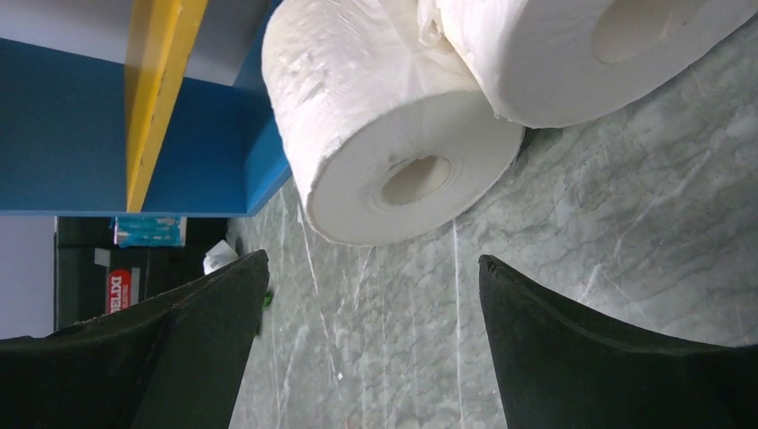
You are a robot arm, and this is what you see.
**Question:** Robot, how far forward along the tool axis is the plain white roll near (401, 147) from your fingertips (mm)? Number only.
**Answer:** 40

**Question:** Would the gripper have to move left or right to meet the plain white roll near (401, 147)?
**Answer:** right

